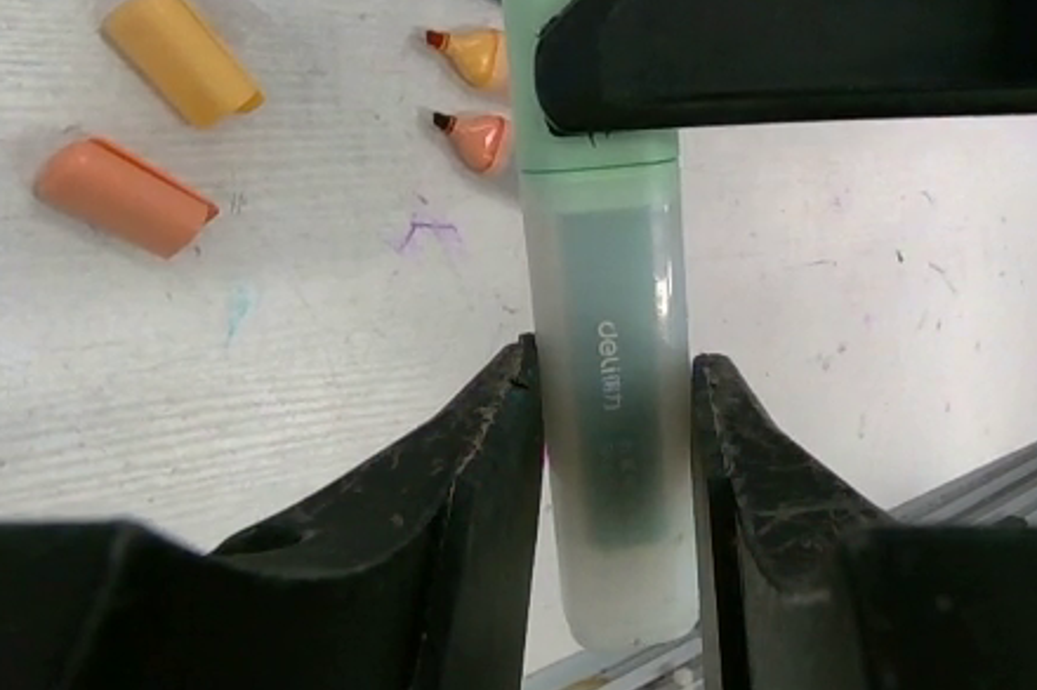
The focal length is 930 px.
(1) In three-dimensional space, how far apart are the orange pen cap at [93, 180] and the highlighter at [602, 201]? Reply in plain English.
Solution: I'd say 192 mm.
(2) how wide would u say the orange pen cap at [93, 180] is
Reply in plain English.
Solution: Roughly 22 mm.
